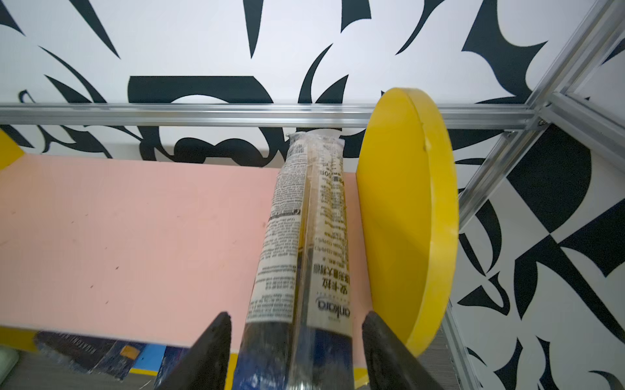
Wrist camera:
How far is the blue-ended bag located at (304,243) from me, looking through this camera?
182 millimetres.

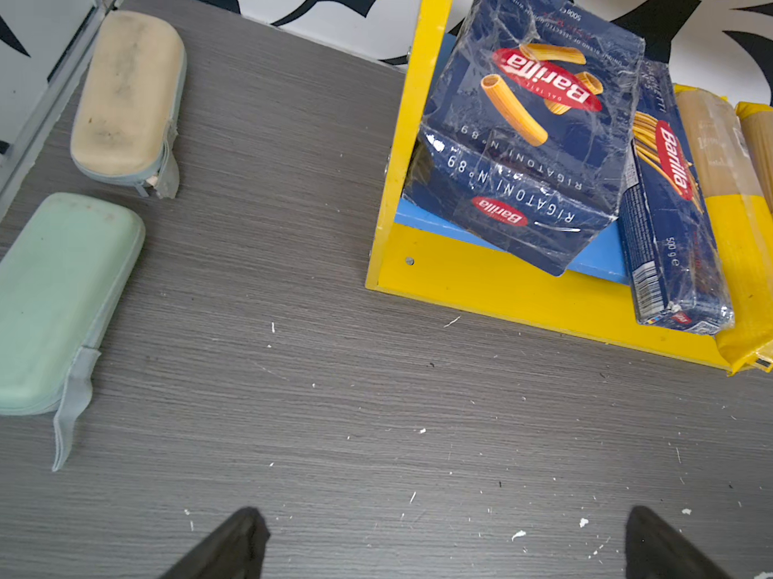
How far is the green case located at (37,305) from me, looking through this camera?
286 millimetres.

